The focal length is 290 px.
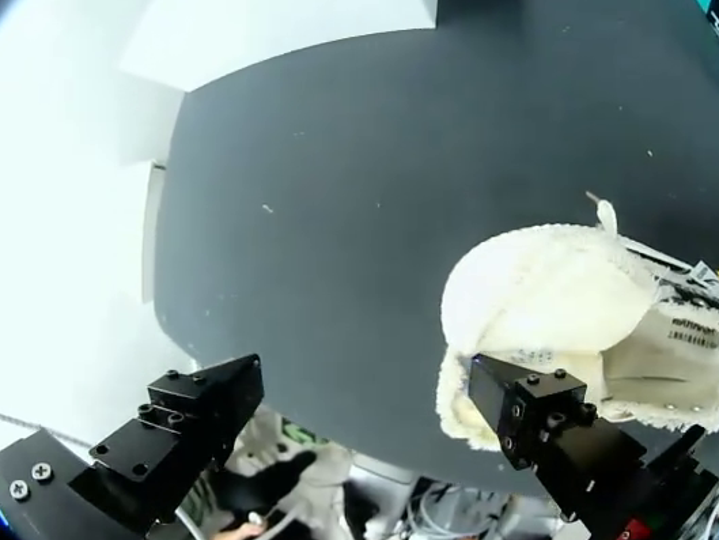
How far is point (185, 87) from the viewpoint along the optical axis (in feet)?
0.998

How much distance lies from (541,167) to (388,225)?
0.117 m

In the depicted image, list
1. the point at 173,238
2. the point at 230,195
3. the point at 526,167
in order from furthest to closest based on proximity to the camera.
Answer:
the point at 173,238, the point at 230,195, the point at 526,167

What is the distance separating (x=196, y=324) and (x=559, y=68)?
0.463 m

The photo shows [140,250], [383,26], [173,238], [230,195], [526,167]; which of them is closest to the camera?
[526,167]

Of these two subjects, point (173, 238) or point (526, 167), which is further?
point (173, 238)

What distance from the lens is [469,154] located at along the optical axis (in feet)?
0.570

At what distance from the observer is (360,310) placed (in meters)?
0.217

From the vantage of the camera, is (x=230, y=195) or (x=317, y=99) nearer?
(x=317, y=99)

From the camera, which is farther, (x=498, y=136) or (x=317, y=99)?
(x=317, y=99)

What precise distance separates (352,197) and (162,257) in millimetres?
329

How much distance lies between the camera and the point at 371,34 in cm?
19.5

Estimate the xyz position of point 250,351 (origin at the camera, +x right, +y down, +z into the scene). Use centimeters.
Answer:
(-11.4, 8.6, 27.8)

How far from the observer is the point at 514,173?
0.162 m

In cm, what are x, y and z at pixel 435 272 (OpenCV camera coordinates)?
(5.1, 0.2, 19.0)

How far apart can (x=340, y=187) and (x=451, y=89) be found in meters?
0.116

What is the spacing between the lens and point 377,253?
0.208 metres

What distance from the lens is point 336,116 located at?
216mm

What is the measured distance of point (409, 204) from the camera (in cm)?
19.5

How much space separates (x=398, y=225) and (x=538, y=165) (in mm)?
108

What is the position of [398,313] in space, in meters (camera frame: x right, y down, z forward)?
(0.028, 0.031, 0.204)

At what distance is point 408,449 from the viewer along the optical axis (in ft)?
0.679

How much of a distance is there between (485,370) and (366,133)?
18.6cm
